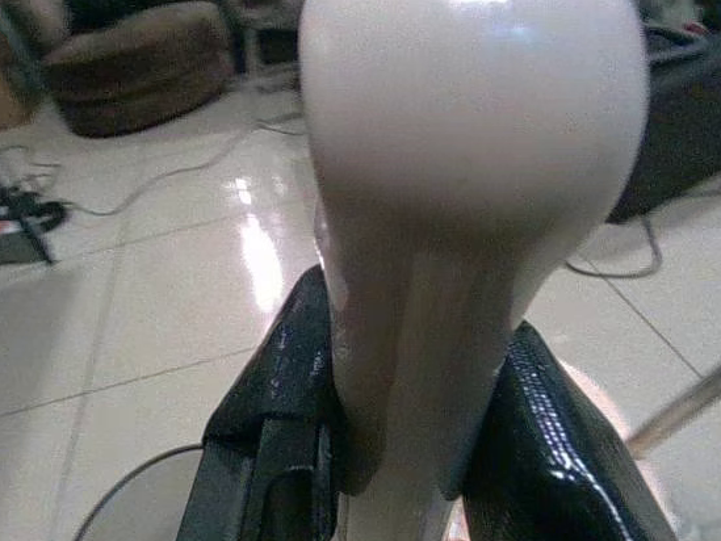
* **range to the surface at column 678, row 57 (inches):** 38.8
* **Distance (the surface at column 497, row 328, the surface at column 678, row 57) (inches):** 45.7
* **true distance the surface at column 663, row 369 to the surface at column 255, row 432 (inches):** 37.3
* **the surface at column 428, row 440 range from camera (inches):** 2.5
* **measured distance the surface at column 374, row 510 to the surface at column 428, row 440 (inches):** 0.8
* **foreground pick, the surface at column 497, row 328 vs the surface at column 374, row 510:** surface at column 497, row 328
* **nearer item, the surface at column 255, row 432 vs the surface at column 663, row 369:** surface at column 255, row 432
